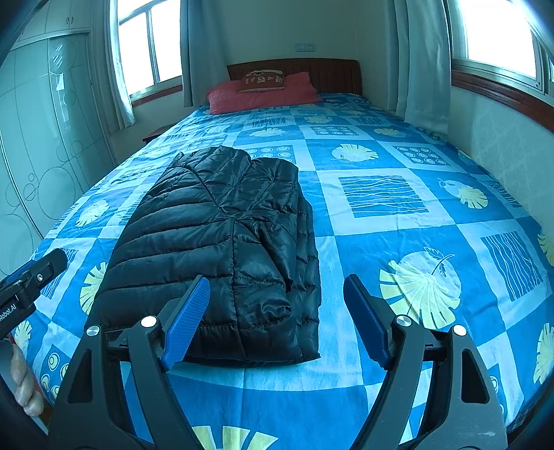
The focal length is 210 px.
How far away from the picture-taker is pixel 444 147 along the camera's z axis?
1.868ft

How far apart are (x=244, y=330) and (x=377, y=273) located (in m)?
0.19

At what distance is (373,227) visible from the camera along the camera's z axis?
0.31 metres

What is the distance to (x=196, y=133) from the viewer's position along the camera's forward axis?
2.946ft

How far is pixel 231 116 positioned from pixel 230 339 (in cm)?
126.5

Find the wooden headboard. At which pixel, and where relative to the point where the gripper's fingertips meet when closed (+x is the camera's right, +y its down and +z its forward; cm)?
[332,74], offset (47.9, -133.4, 133.5)

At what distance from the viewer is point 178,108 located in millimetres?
1666

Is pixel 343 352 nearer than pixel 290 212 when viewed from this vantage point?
Yes

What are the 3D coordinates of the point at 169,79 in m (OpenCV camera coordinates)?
(-1.051, -1.427, 1.536)

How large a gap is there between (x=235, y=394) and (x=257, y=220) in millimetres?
173

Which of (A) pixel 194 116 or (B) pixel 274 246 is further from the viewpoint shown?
(A) pixel 194 116

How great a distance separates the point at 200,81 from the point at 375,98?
1437 mm

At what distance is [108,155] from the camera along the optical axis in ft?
6.11

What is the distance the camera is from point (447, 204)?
13.01 inches

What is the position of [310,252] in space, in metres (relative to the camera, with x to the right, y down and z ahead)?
(0.037, 0.031, 0.235)

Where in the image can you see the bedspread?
(415, 215)

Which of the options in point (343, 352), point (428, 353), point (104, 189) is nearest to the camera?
point (428, 353)

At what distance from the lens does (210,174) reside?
0.29m

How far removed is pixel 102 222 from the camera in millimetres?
385
